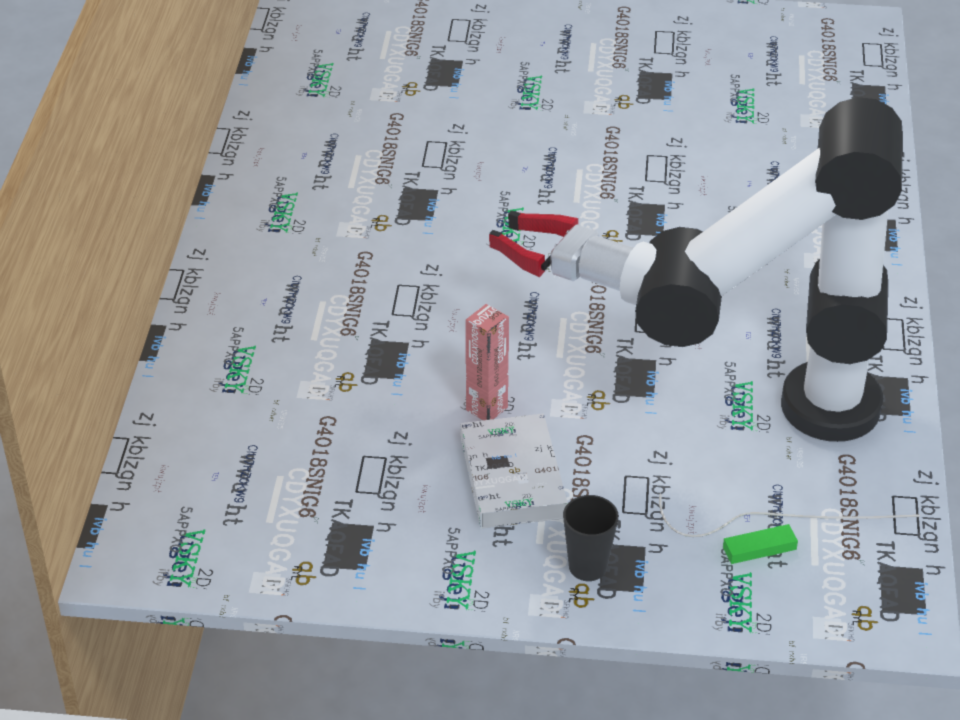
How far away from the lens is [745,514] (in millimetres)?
2712

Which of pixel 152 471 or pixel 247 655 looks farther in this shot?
pixel 247 655

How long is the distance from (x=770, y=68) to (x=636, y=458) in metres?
0.999

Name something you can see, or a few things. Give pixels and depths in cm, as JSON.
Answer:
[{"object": "box", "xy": [487, 362], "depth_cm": 276.1}]

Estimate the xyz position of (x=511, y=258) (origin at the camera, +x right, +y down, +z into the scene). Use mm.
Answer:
(43, -139, 2701)

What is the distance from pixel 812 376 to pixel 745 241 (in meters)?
0.325

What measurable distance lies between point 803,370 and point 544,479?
1.437 ft

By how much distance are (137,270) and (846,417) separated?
1.048 metres

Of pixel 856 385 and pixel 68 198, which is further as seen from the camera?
pixel 856 385

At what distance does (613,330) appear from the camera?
298.9cm

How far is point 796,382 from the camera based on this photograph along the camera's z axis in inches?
112.42

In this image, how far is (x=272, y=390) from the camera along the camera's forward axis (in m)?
2.893

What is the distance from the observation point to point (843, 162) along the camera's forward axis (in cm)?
249.5

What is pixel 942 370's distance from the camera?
4042 millimetres

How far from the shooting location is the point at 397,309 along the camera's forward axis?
9.919 feet

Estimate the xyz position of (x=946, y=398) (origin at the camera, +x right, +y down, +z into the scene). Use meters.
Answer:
(0.941, 0.078, 3.982)

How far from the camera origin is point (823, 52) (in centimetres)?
352.5

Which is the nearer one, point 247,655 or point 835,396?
point 835,396
